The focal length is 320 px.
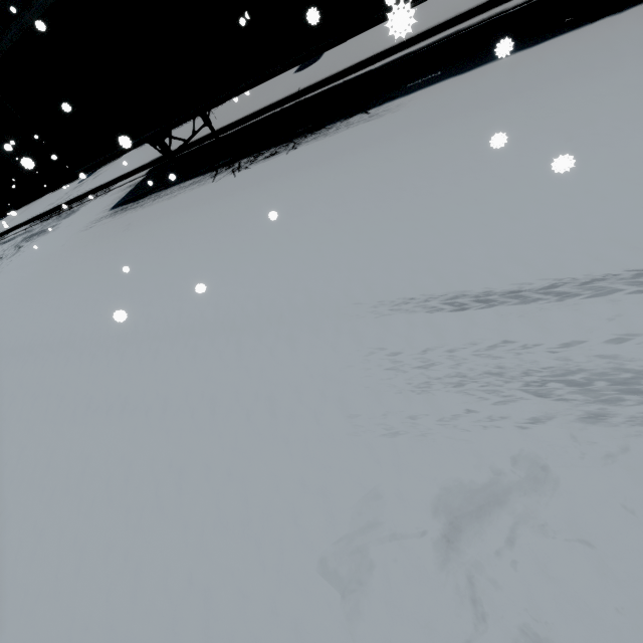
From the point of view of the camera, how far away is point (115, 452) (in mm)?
3053

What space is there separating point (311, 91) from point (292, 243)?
733 centimetres

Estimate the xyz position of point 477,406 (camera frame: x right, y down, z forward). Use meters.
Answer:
(0.97, 0.52, 1.99)

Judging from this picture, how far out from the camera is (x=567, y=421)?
1.75 metres

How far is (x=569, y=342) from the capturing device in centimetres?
200

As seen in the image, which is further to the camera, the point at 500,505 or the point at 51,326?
the point at 51,326

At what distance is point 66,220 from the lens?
41.6 ft

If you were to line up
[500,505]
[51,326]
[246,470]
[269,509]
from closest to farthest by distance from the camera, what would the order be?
[500,505] → [269,509] → [246,470] → [51,326]

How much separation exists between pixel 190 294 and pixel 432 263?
10.5 feet

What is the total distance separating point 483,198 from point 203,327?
11.0ft

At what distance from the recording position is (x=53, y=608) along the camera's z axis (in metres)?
2.28

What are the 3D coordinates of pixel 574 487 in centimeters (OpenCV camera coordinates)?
(123, 81, 156)

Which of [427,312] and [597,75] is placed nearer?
[427,312]

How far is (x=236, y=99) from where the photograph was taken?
10938 mm

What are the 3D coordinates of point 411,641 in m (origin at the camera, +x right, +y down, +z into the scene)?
(0.41, 1.45, 1.46)

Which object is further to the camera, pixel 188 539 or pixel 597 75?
pixel 597 75

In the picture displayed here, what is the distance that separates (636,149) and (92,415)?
19.4ft

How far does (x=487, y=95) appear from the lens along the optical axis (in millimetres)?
4660

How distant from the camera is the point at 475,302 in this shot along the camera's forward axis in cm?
248

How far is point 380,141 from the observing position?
5191 mm

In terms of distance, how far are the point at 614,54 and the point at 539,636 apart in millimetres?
5940

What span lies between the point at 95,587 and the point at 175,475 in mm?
807

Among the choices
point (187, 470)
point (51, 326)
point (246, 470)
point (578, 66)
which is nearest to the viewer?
point (246, 470)
